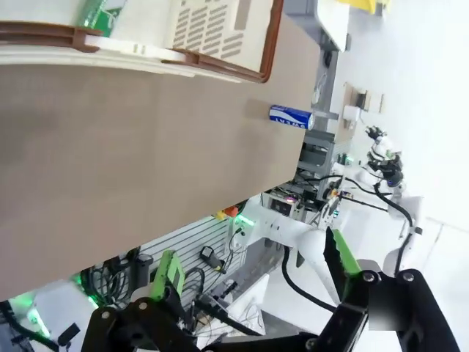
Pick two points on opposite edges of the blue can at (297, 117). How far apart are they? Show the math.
True size ~ 13.1 cm
Edge pixels: (270, 112), (313, 121)
Size in the image = sqrt((313 - 270)**2 + (121 - 112)**2) = 44 px
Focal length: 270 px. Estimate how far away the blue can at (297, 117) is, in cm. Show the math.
Distance = focal length * true size / size in the image = 270 * 13.1 / 44 = 80.4 cm
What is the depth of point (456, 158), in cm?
330.4
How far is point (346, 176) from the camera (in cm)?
258.6
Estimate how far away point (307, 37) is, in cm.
85.8
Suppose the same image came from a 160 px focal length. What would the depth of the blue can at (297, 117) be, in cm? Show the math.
Distance = focal length * true size / size in the image = 160 * 13.1 / 44 = 47.6 cm
